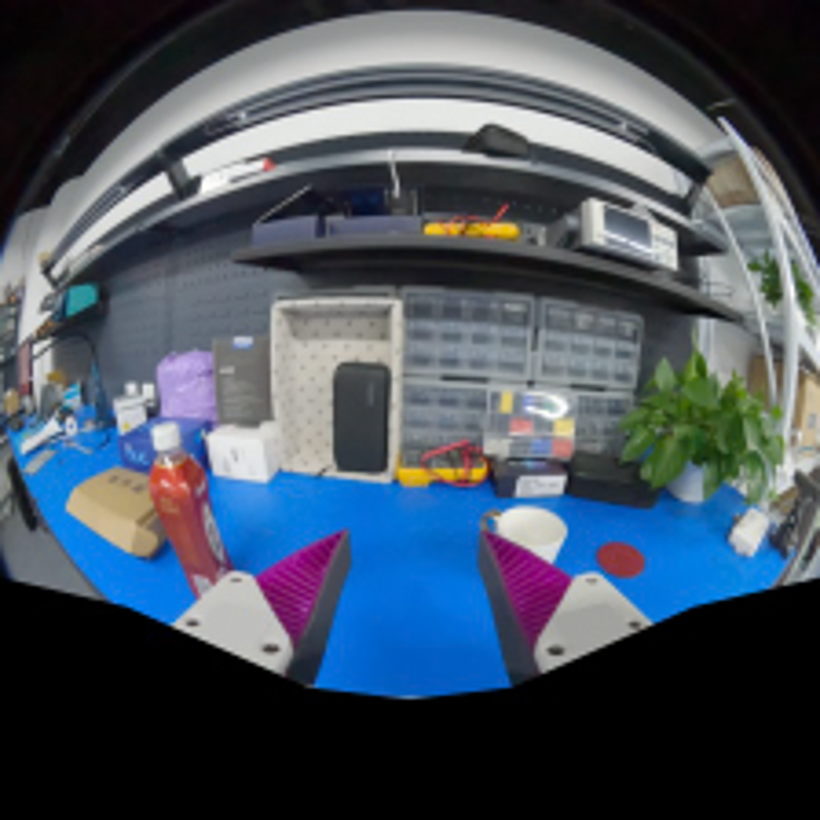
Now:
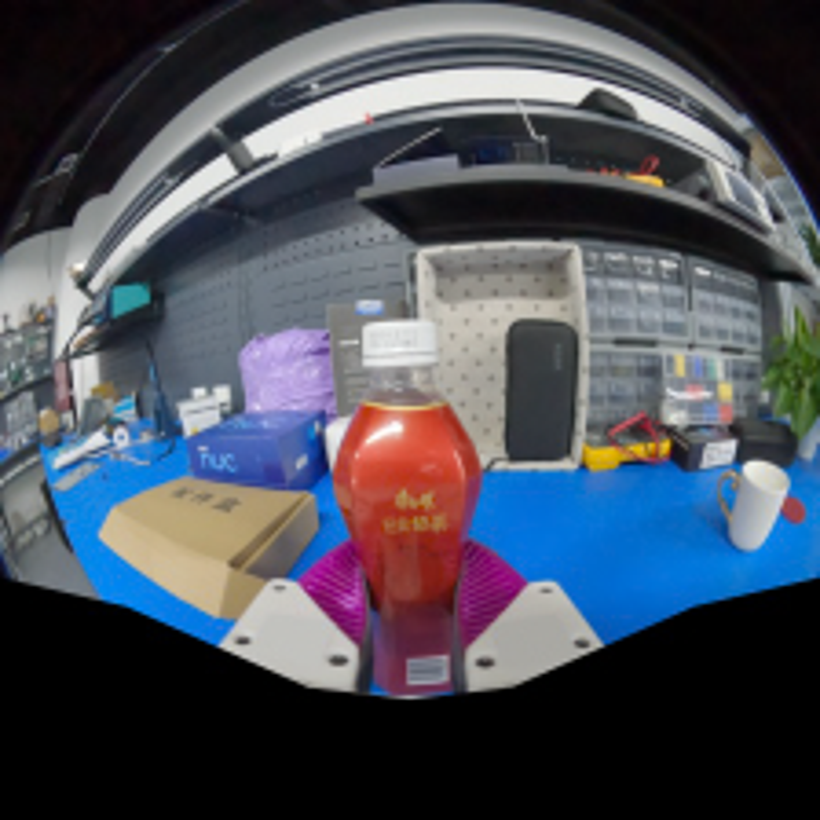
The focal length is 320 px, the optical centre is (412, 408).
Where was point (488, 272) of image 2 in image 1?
[333, 317]
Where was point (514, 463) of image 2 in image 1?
[340, 472]
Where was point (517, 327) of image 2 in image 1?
[340, 369]
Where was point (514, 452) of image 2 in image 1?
[341, 463]
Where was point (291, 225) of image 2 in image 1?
[208, 248]
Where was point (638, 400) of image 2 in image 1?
[466, 429]
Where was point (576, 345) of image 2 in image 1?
[387, 386]
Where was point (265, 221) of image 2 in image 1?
[189, 241]
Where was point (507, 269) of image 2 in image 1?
[348, 315]
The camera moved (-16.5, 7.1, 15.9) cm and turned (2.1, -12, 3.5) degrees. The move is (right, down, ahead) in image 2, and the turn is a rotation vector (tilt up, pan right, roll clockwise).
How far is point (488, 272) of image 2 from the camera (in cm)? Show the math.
Match in image 1: (333, 317)
Lens distortion: too large to triangulate
Depth: about 49.4 cm
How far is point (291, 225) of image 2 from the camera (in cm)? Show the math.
Match in image 1: (208, 248)
Lens distortion: too large to triangulate
Depth: about 75.1 cm
